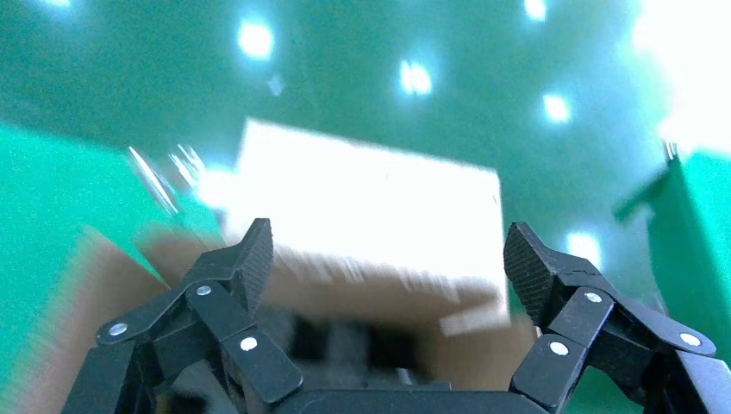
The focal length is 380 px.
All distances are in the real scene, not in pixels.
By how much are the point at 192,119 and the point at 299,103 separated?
5.22 inches

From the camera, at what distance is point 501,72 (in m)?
0.56

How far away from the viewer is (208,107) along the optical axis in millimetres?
468

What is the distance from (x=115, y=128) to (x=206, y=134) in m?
0.10

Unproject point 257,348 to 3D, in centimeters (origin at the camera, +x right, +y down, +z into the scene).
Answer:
(-2.4, 3.0, 8.2)

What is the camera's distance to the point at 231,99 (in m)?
0.47

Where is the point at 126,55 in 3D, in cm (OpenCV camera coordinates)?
(-30.4, -19.6, 46.8)

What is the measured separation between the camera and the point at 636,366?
94 mm

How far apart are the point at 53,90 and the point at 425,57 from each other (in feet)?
1.56

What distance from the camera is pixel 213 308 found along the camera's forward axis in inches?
3.73

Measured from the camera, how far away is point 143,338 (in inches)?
3.48

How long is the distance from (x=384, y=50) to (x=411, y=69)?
0.05 m

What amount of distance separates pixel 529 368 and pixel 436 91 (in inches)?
19.89

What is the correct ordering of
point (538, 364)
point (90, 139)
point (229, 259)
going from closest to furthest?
point (538, 364) → point (229, 259) → point (90, 139)

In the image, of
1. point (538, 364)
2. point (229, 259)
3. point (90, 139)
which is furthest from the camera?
point (90, 139)

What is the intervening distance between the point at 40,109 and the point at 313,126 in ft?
1.02

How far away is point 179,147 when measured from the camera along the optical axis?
1.453 ft

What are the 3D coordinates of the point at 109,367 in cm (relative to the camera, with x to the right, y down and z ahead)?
(-5.4, 3.3, 7.8)

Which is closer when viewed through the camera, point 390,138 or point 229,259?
point 229,259

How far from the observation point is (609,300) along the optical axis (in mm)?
101

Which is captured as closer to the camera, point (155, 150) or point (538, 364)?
point (538, 364)

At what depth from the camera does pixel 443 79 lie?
54.5 centimetres

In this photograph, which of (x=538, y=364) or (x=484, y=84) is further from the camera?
(x=484, y=84)
